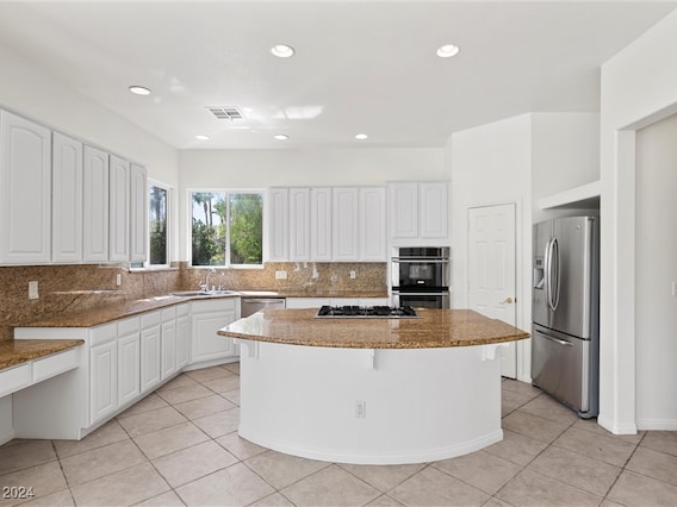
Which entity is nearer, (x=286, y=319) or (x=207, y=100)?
(x=286, y=319)

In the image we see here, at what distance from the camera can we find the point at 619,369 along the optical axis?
3068 mm

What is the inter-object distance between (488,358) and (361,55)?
2463mm

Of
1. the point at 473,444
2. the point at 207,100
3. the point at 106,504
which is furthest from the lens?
the point at 207,100

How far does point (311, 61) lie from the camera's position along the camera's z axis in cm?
317

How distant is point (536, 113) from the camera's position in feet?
14.0

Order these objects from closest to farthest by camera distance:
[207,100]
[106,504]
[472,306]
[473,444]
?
[106,504] → [473,444] → [207,100] → [472,306]

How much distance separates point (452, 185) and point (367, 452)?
11.7ft

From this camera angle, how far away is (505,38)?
9.23 ft

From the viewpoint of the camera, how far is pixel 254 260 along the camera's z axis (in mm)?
6068

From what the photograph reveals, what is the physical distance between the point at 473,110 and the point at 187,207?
4195mm

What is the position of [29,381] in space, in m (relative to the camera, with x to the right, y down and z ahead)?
(-1.97, 0.82, 2.59)

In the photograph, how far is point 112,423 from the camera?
3427 mm

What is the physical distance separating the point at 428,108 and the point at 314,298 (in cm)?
269

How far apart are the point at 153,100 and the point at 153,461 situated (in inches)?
128

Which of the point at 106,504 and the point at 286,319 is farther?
the point at 286,319

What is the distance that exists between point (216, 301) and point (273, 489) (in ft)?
10.1

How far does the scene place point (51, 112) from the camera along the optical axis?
3474 mm

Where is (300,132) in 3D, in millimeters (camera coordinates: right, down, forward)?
(-476, -1544, 5087)

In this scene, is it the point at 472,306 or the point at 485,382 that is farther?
the point at 472,306

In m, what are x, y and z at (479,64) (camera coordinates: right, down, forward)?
(1.15, -1.54, 3.21)

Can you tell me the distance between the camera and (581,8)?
2.48m

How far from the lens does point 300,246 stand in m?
5.64
